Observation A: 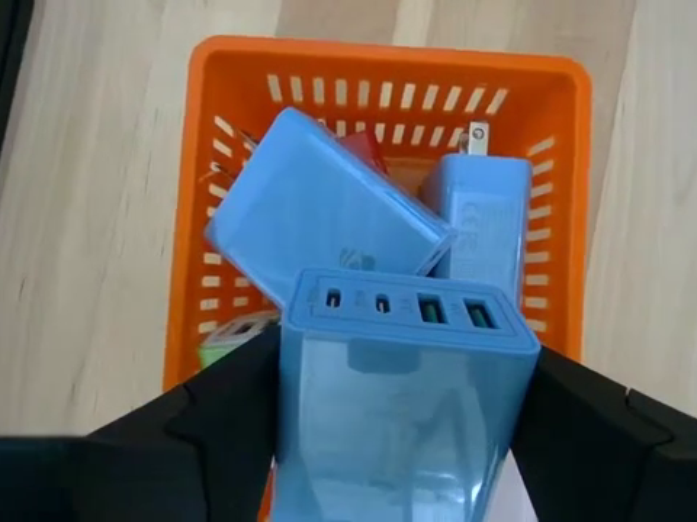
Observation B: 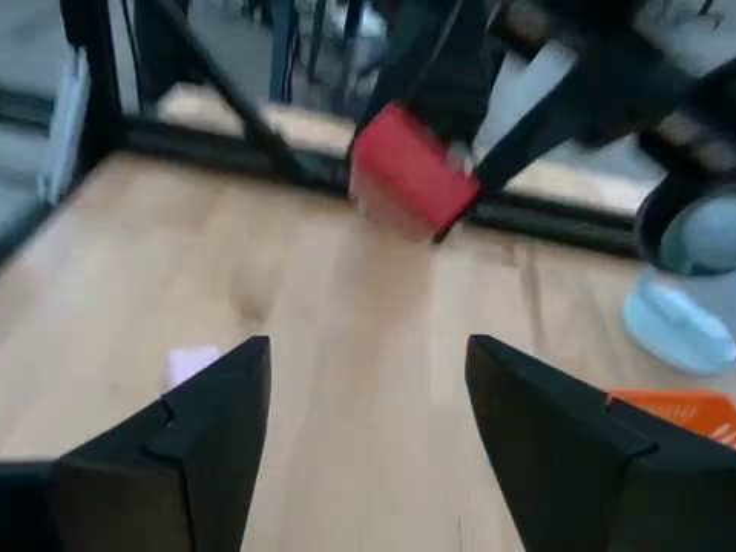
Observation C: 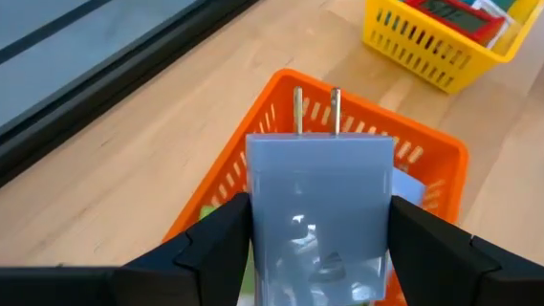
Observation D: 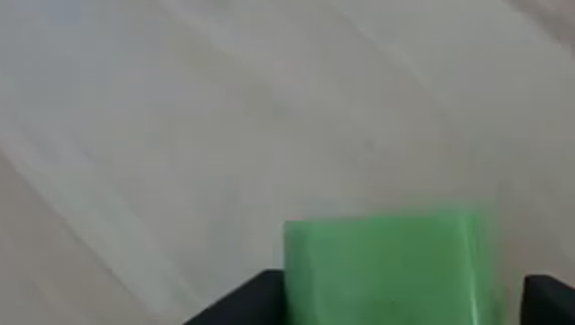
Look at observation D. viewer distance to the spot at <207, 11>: 0.143 m.
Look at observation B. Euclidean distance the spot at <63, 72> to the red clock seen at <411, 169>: 0.503 m.
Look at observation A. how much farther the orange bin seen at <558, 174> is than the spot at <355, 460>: 0.052 m.
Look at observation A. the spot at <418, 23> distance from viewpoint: 0.190 m.
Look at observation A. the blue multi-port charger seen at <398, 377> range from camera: 0.080 m.
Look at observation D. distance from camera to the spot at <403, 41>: 0.131 m.
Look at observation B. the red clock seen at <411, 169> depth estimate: 0.142 m.
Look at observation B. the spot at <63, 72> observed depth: 0.482 m.
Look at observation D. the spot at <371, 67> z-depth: 0.131 m.
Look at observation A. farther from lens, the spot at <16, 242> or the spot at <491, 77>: The spot at <16, 242>.
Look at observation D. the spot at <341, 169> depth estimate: 0.129 m.
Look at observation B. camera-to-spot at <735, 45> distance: 0.160 m.
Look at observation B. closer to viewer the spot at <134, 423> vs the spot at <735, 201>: The spot at <134, 423>.
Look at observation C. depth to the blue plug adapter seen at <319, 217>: 0.093 m.
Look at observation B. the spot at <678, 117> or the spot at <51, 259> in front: The spot at <678, 117>.
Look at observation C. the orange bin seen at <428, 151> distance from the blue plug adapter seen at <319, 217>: 0.109 m.
